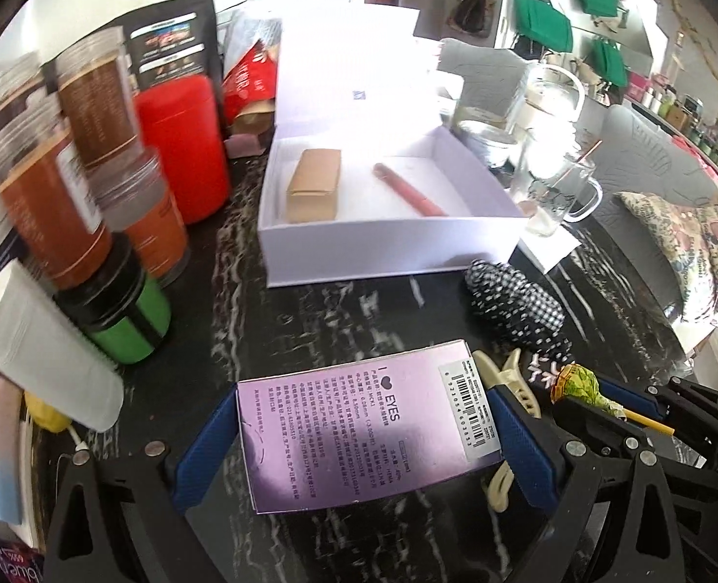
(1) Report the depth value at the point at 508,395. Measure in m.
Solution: 0.094
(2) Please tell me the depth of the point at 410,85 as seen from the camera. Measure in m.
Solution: 0.354
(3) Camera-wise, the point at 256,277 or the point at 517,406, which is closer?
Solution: point at 517,406
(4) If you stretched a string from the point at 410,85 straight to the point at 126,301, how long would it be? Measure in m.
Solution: 0.430
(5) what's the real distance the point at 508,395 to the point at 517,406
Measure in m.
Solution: 0.007
